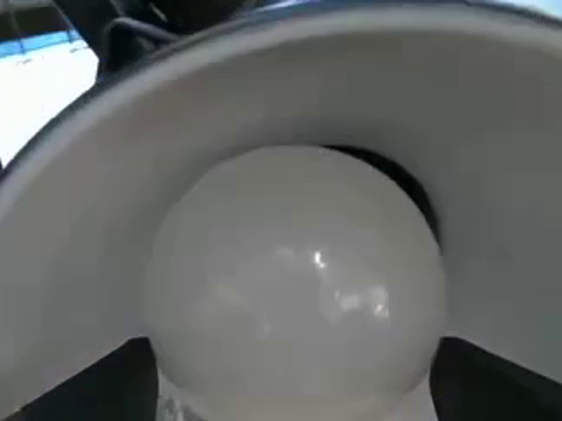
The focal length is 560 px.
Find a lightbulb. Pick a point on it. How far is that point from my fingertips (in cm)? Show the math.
Where the fingertips would meet: at (300, 364), depth ≈ 10.9 cm
Lightbulb: at (295, 283), depth ≈ 9.5 cm
Forward = object depth - fingertip depth = 9.5 - 10.9 = -1.4 cm
Right of the fingertips ≈ -0.2 cm
Down from the fingertips ≈ -1.6 cm
Total distance = √(forward² + right² + down²) = √((-1.4)² + (-0.2)² + (-1.6)²) = 2.1 cm
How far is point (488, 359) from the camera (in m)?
0.09
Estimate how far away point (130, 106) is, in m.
0.07
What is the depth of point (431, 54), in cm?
7.2
